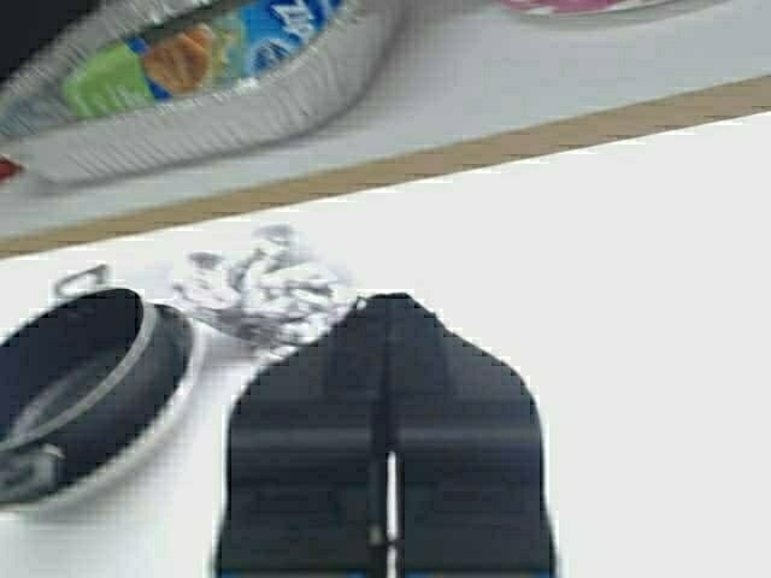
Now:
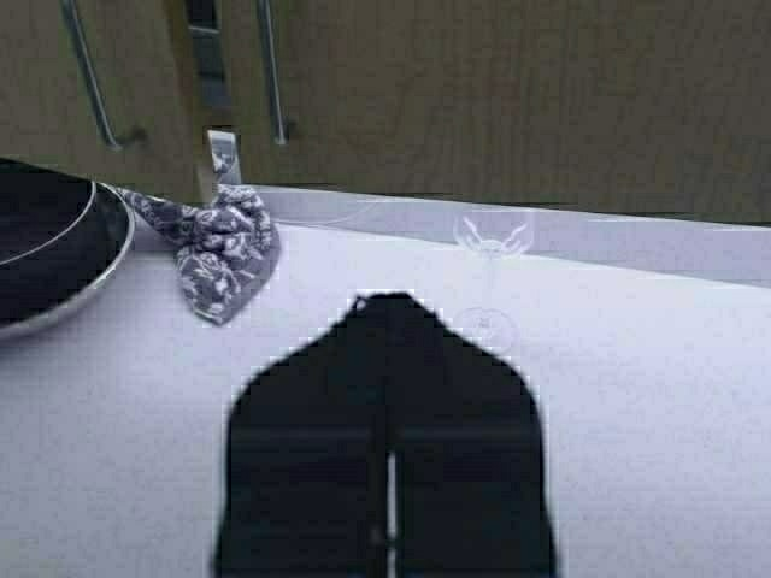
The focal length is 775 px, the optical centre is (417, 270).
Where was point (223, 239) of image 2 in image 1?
[297, 329]
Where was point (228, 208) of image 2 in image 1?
[292, 296]
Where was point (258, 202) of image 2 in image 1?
[322, 279]
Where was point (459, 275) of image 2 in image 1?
[568, 293]
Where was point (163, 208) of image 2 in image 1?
[223, 317]
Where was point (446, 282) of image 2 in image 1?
[554, 307]
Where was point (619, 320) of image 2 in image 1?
out of view
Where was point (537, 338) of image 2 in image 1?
[680, 346]
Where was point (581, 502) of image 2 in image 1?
out of view
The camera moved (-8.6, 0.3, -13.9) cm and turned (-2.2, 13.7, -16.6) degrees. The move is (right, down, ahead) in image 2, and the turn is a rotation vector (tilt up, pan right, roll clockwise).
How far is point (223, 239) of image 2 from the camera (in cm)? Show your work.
Match in image 1: (297, 329)
Lens distortion: small
Without the rotation = (297, 329) rotated by (2.2, -13.7, 16.6) degrees = (90, 235)
Parallax in x = 90 - 223 = -133 px
Pixels from centre = 90 - 417 = -327 px
Depth = (focal length · move right - pixels from centre · move ahead) / parallax = (775 · (-8.6) - (-327) · (-13.9)) / (-133) = (-6665 - 4545.3) / (-133) = -11210.3 / (-133) = 84.3 cm
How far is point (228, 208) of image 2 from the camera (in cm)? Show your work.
Match in image 1: (292, 296)
Lens distortion: small
Without the rotation = (292, 296) rotated by (2.2, -13.7, 16.6) degrees = (95, 200)
Parallax in x = 95 - 228 = -133 px
Pixels from centre = 95 - 417 = -322 px
Depth = (focal length · move right - pixels from centre · move ahead) / parallax = (775 · (-8.6) - (-322) · (-13.9)) / (-133) = (-6665 - 4475.8) / (-133) = -11140.8 / (-133) = 83.8 cm
